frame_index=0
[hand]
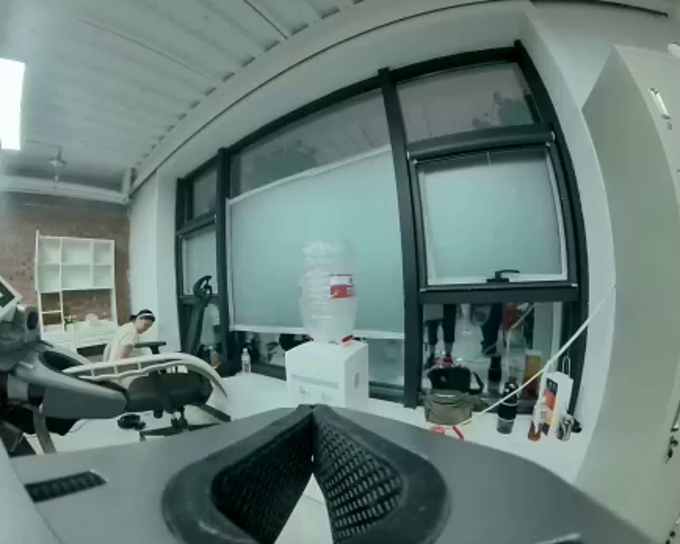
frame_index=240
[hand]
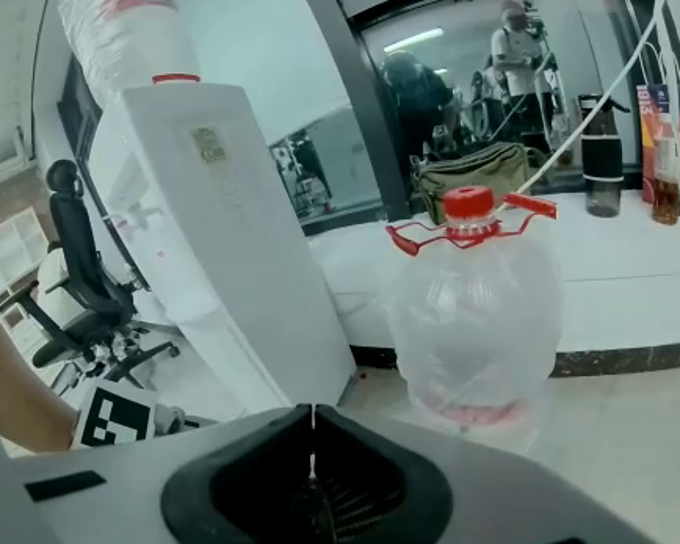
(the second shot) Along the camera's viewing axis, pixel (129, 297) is 0.98 m out.
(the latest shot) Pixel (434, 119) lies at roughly 0.73 m from the camera.
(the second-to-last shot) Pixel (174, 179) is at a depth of 2.54 m.
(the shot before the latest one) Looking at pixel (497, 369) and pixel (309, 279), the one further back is pixel (497, 369).
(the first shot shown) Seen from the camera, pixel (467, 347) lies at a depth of 1.36 m.
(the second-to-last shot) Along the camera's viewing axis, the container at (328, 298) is 0.98 m out.
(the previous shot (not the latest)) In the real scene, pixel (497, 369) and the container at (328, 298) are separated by 1.19 m, point to point.
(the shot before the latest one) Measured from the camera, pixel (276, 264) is 1.87 m away.
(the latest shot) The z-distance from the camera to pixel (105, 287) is 0.84 m.
